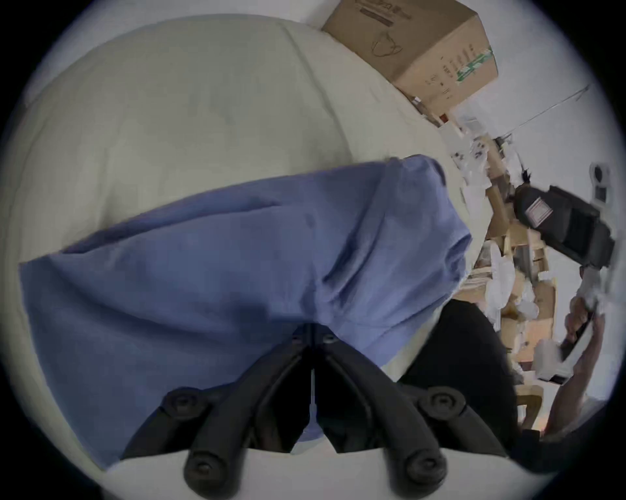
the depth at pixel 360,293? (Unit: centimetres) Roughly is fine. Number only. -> 13
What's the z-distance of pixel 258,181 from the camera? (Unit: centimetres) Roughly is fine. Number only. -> 13
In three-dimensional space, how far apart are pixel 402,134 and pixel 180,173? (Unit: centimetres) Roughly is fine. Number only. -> 36
